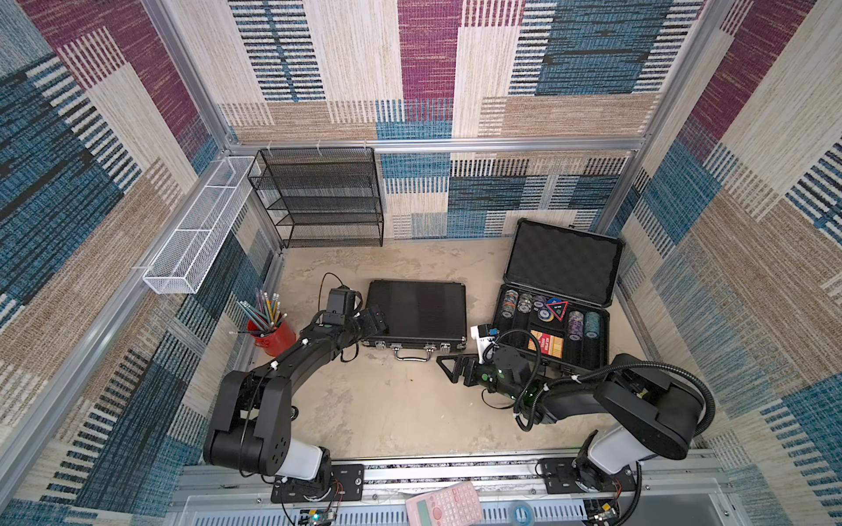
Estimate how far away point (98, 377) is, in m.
0.578
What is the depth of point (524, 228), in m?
1.075
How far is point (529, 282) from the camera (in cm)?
103.3
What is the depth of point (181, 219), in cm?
74.3
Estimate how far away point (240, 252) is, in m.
1.037
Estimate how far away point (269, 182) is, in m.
1.015
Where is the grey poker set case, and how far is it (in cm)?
(556, 292), 101.2 cm
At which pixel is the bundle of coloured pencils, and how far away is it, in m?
(265, 314), 0.899 m
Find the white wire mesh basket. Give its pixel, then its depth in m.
(183, 264), 0.717 m
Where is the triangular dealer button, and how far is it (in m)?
(558, 309), 1.000 m
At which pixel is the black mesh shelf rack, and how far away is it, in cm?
(314, 197), 111.6 cm
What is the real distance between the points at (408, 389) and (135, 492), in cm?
58.0
